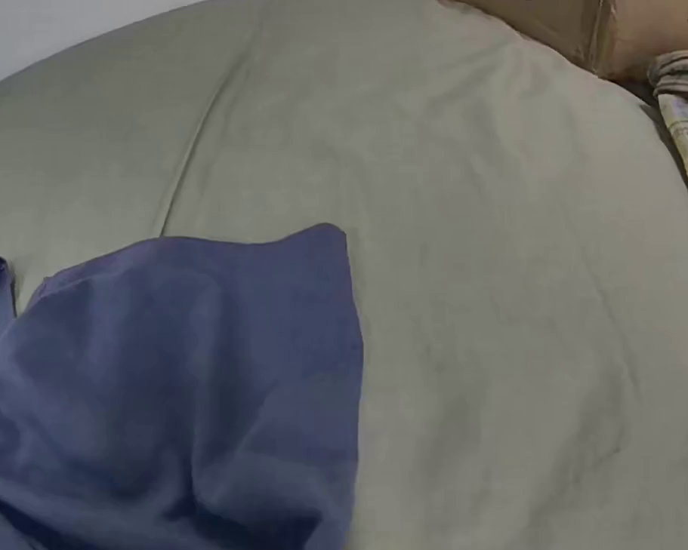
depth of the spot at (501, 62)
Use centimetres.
38.4

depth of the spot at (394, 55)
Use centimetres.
38.6

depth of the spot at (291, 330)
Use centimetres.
16.8

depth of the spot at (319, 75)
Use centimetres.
35.6

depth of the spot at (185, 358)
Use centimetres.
15.6

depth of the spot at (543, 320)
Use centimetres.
17.2

